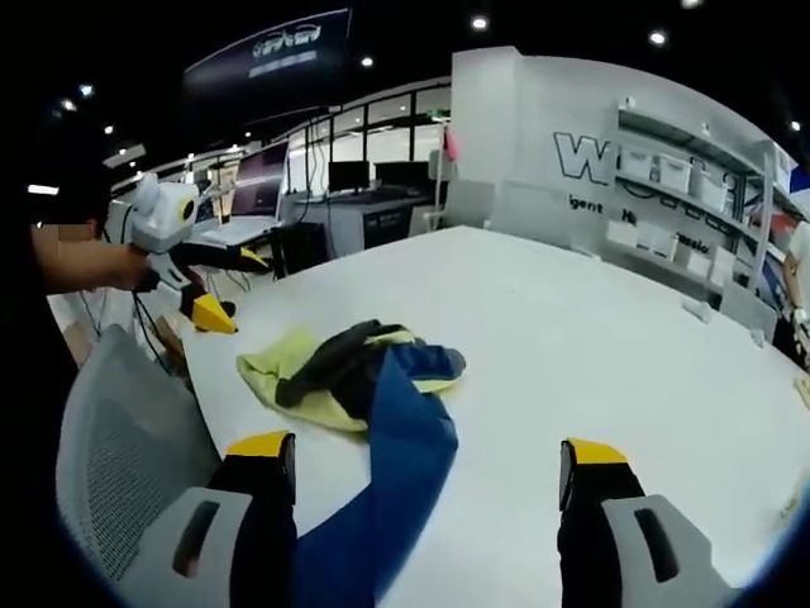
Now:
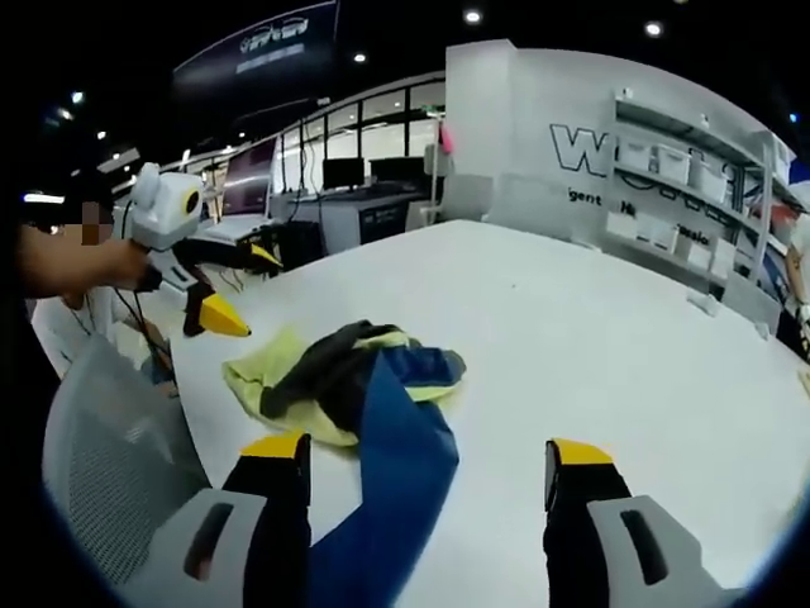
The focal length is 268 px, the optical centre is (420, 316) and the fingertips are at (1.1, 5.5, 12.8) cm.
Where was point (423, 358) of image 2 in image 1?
[427, 354]
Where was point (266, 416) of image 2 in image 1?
[281, 405]
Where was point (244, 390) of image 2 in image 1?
[260, 382]
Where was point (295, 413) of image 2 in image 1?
[310, 402]
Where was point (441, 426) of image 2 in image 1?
[442, 414]
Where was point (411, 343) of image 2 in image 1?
[417, 341]
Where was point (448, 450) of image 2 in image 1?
[449, 436]
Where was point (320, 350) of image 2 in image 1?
[334, 345]
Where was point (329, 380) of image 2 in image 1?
[342, 373]
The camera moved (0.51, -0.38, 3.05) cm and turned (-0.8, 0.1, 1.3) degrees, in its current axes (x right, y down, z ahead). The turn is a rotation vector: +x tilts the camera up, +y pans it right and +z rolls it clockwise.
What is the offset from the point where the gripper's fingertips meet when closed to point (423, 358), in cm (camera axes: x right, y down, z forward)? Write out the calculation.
Same point in image 1: (427, 354)
Lens distortion: small
Corrected for the turn = (427, 354) rotated by (0.8, -0.1, -1.3) degrees = (427, 350)
Disparity in y = 350 - 358 = -8 px, too small to triangulate
Depth ~ 27.1 cm
Right of the camera = (x - centre x) * depth / focal length = (423 - 420) * 27.1 / 268 = 0.3 cm
Down from the camera = (y - centre y) * depth / focal length = (358 - 316) * 27.1 / 268 = 4.2 cm
Offset = (right, down, depth) - fingertips = (0.3, 4.2, 27.1) - (1.1, 5.5, 12.8) = (-0.8, -1.3, 14.3) cm
Between the fingers? no
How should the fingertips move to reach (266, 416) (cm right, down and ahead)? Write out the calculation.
Same point in image 1: (281, 405)
Lens distortion: too large to triangulate
Depth ~ 23.6 cm
Right of the camera ~ -16.3 cm
Down from the camera ~ 10.5 cm
Offset = (right, down, depth) - fingertips = (-16.3, 10.5, 23.6) - (1.1, 5.5, 12.8) = (-17.4, 5.0, 10.8) cm
Between the fingers? no
